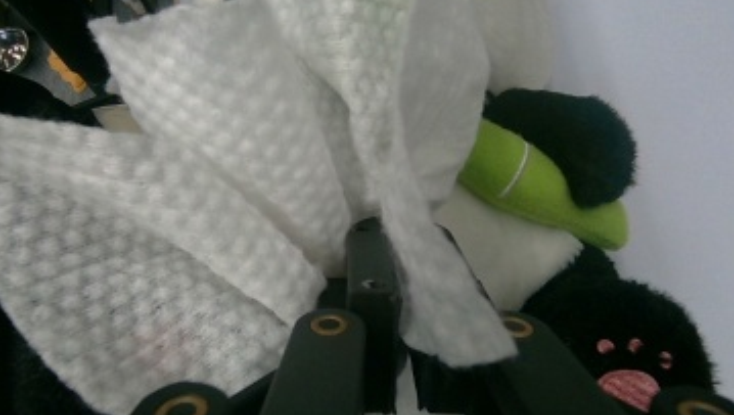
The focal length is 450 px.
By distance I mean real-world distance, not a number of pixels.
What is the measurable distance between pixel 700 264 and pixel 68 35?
559mm

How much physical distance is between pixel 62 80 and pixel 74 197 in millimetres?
1280

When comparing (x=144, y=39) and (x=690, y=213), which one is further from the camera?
(x=690, y=213)

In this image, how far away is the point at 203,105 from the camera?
0.093 m

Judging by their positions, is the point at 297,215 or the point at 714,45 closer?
the point at 297,215

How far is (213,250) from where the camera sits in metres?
0.093

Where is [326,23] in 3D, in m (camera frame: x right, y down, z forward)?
(-0.009, -0.042, 0.102)

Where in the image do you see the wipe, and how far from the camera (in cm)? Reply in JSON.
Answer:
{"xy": [225, 180], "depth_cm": 9.7}

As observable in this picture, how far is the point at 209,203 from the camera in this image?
92mm

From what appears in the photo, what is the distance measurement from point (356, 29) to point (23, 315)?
94mm

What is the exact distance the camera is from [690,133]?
0.696 feet

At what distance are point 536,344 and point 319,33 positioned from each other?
79mm

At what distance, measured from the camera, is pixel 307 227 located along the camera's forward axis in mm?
107

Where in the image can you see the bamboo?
[540,195]

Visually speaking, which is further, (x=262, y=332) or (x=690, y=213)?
(x=690, y=213)

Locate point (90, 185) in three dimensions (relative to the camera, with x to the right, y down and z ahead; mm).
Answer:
(-57, -5, 90)

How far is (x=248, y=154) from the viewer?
3.77 inches

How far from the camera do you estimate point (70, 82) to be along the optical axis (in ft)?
3.602

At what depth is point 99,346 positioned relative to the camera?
92mm
